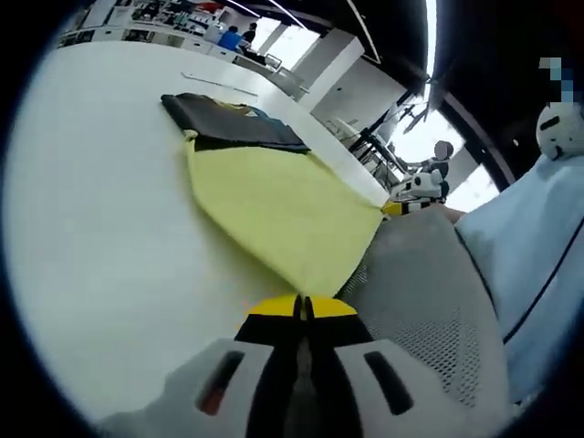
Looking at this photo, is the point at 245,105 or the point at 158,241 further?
the point at 245,105

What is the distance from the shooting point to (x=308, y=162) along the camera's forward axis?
1.335ft

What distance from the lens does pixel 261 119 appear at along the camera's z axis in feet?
1.333

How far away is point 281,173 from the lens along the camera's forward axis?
29.6 cm

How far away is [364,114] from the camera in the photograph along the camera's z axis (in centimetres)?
431.2

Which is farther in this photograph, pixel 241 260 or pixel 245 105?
pixel 245 105

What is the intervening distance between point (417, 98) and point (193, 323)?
543.2 centimetres

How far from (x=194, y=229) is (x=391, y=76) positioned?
5627mm

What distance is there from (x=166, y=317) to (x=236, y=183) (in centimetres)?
16.7

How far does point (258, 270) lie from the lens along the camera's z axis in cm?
17.0

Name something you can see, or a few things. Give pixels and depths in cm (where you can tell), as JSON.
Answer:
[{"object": "dark clothes", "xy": [233, 123], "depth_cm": 30.9}, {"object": "white table", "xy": [100, 209]}, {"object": "yellow garment", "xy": [274, 205], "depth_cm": 23.4}]

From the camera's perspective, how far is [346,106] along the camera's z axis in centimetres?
444.6

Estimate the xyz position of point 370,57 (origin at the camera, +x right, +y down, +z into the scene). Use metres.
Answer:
(1.874, -4.182, 3.627)

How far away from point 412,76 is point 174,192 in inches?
202.98

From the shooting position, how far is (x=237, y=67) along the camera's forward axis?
82.3 cm

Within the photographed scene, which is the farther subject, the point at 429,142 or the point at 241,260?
the point at 429,142

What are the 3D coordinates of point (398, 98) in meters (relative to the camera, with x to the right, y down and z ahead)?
(2.490, -2.966, 3.806)

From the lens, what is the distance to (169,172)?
167 millimetres
